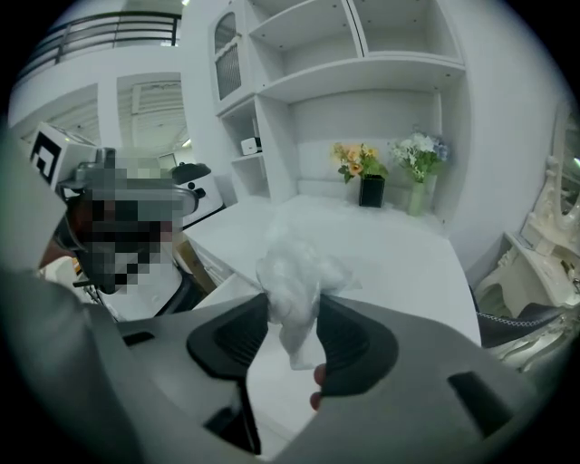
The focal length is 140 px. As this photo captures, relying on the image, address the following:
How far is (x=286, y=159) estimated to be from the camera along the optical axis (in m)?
0.652

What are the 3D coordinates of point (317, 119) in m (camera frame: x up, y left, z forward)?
(0.531, -0.122, 0.556)

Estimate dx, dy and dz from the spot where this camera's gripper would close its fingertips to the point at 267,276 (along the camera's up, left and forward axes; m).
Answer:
(0.013, 0.013, 0.000)

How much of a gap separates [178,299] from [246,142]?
115.4cm

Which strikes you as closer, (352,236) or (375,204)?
(352,236)

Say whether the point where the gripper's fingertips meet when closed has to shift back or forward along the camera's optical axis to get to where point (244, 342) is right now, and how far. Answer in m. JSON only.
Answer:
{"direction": "back", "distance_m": 0.037}

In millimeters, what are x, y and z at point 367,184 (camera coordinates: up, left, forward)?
(166, -285, 469)

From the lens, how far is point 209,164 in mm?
1255

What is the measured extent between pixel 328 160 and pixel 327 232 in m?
0.427

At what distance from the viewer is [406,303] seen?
18.8cm

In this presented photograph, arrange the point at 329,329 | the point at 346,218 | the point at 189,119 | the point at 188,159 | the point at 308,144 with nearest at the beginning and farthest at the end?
the point at 329,329 < the point at 346,218 < the point at 308,144 < the point at 189,119 < the point at 188,159

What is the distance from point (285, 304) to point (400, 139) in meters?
0.700

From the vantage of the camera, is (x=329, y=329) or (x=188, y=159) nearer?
(x=329, y=329)

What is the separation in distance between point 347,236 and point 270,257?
1.069ft

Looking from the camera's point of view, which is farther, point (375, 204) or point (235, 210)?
point (235, 210)

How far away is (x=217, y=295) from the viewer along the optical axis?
0.315m

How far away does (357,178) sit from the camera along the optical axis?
0.586m

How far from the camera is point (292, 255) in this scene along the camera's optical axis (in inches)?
4.17

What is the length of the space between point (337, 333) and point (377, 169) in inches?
16.98

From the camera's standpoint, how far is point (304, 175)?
2.480 ft

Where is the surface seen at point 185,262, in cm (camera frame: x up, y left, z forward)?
(-19.8, 61.7, 65.5)

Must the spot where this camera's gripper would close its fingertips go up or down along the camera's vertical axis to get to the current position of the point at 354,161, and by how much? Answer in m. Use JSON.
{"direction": "up", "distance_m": 0.248}

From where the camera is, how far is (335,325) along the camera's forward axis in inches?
2.94

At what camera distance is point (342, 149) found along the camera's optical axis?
404 mm

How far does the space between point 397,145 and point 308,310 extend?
512mm

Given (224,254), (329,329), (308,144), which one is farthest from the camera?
(308,144)

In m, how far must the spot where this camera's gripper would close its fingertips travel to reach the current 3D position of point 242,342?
0.049
